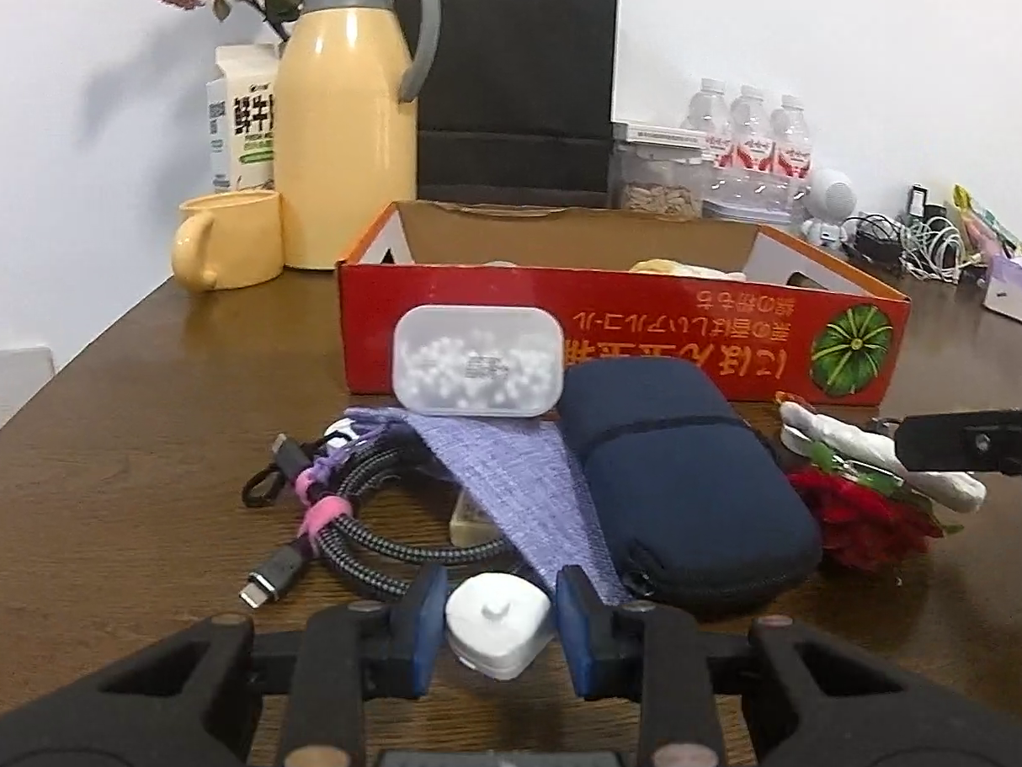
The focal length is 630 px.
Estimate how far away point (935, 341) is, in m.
0.496
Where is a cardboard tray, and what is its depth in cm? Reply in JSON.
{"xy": [818, 331], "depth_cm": 32.2}
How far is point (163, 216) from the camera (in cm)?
74.5
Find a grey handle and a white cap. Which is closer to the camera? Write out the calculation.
Grey handle: at (430, 19), depth ≈ 46.5 cm
White cap: at (500, 627), depth ≈ 12.9 cm
Compare the depths: 12.9 < 46.5
Closer to the camera: white cap
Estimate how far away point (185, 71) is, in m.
0.659
